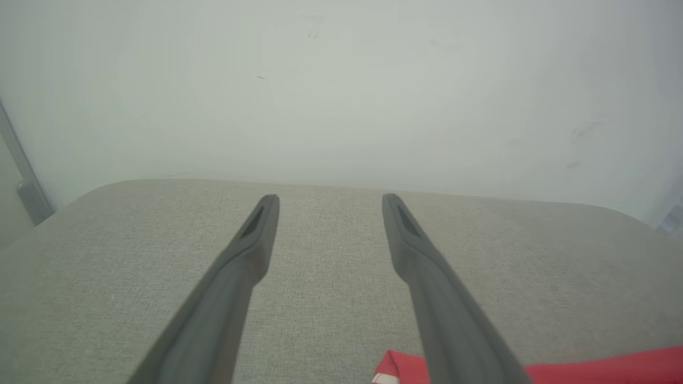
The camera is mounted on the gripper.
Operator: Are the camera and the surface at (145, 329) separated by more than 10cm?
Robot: Yes
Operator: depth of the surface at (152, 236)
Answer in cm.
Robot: Approximately 33.9cm
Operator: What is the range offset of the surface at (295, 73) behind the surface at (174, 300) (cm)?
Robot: Approximately 31.7cm
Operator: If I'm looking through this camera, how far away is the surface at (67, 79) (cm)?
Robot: Approximately 56.0cm
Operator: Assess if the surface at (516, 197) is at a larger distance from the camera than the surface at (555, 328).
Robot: Yes
